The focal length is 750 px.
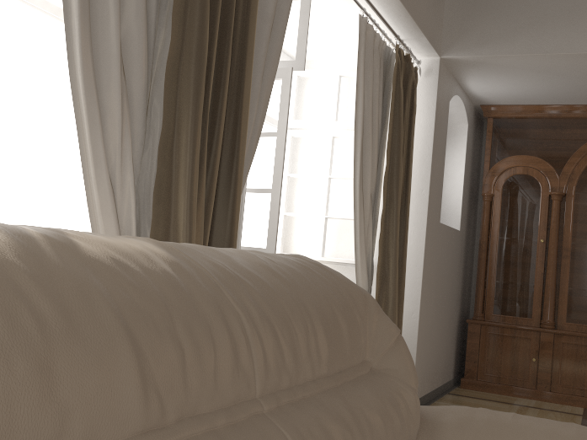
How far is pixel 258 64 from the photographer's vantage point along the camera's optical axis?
2.80m

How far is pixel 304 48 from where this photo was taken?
3.64 m

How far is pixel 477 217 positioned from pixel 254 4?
15.1 ft

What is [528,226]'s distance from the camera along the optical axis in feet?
19.9

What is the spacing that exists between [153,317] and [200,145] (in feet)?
4.55

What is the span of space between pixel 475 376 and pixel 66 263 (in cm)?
559

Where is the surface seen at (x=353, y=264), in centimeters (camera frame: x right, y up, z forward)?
(39, -29, 497)

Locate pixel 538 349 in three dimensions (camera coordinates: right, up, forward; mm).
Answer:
(1884, -996, 5904)

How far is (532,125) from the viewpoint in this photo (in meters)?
6.11

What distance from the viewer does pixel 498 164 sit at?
6.17 metres

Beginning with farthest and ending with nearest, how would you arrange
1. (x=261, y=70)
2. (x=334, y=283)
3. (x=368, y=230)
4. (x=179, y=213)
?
(x=368, y=230) → (x=261, y=70) → (x=179, y=213) → (x=334, y=283)

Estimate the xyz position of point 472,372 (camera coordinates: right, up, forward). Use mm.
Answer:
(1422, -1215, 6062)

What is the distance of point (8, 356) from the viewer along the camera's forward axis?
2.23 feet

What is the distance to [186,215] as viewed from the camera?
2134mm

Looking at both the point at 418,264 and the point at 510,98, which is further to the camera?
the point at 510,98

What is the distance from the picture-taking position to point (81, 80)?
1.89 meters

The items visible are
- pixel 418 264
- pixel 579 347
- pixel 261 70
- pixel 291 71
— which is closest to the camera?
pixel 261 70

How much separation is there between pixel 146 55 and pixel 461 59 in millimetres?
3285

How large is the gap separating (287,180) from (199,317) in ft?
13.7

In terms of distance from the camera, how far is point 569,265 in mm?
5913

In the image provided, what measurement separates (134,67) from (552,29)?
3.40 m

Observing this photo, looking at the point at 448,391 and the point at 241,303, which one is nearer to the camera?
the point at 241,303

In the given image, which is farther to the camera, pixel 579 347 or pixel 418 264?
pixel 579 347
